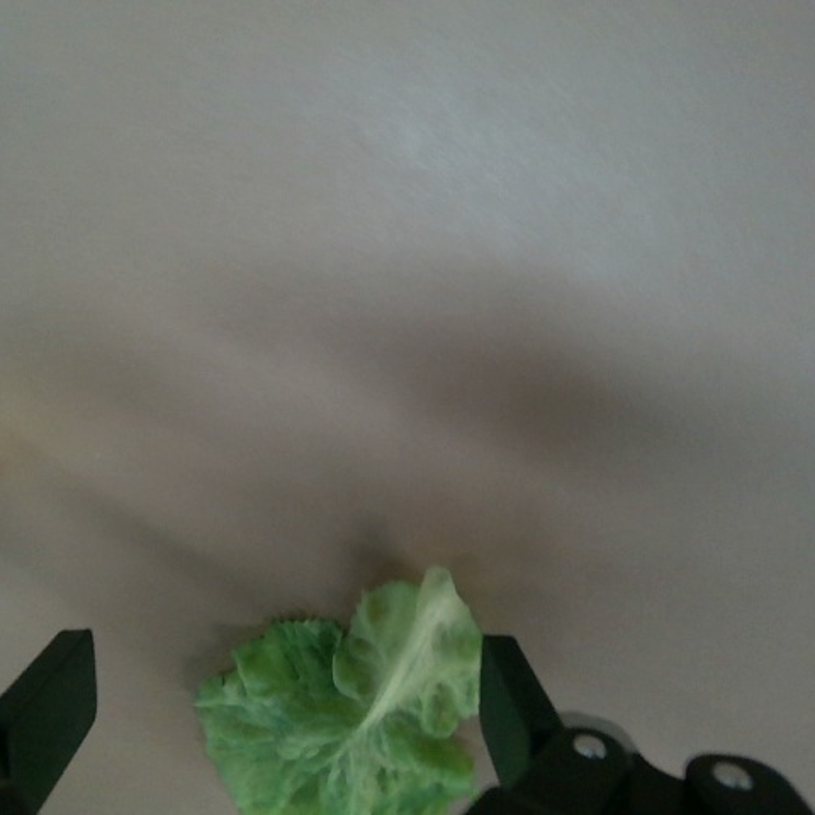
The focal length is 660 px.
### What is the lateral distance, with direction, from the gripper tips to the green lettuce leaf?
Right 9 mm

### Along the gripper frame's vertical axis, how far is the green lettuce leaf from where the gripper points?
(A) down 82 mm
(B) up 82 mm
A

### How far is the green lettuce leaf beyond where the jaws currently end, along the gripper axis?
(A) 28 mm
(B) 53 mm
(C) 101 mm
C

